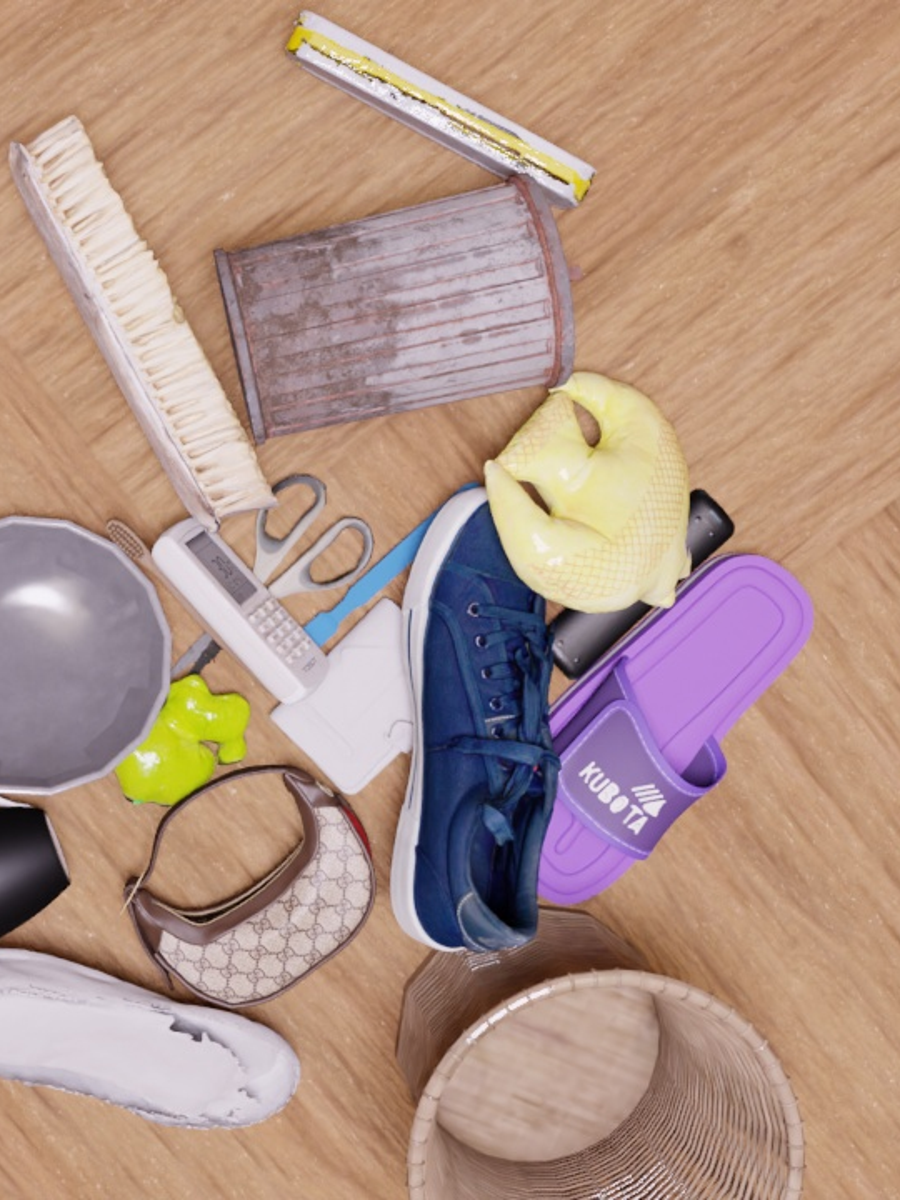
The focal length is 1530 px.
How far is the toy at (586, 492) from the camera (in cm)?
96.2
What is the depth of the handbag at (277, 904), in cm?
100.0
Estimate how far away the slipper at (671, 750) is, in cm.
98.8
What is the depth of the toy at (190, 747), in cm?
100.2
